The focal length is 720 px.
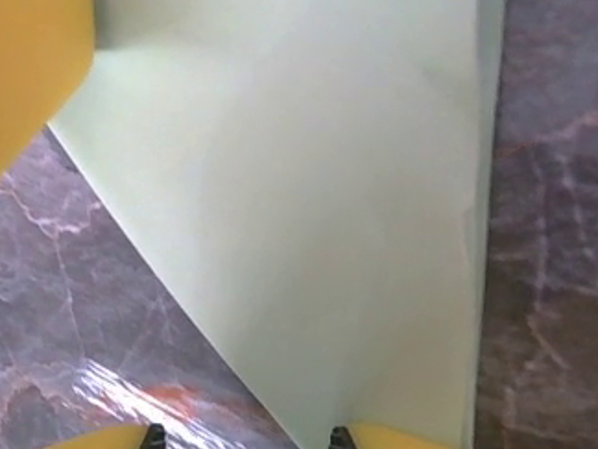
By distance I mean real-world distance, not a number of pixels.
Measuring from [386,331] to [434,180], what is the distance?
0.064ft

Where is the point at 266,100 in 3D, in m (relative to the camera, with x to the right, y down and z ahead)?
(-0.004, -0.015, 0.086)

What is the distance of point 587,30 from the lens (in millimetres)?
67

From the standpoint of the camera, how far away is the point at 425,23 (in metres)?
0.07

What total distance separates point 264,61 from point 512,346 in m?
0.04

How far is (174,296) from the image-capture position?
4.03 inches

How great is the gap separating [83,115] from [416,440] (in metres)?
0.06

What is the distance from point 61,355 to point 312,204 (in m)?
0.06

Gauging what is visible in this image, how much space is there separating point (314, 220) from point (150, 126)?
0.087 ft

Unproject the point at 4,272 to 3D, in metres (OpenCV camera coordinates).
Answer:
(-0.050, 0.008, 0.120)

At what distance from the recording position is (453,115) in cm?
7.5

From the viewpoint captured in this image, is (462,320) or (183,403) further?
(183,403)

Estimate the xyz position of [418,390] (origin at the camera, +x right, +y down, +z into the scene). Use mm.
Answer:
(14, 19, 87)

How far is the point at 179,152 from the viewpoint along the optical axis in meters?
0.09

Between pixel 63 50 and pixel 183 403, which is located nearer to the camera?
pixel 63 50

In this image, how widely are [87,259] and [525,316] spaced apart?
6.4 centimetres

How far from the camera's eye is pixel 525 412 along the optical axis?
0.268 ft

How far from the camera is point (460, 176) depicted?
0.252 feet

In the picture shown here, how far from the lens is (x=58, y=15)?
81 mm

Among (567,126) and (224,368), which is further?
(224,368)

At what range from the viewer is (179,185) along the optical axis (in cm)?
9.6
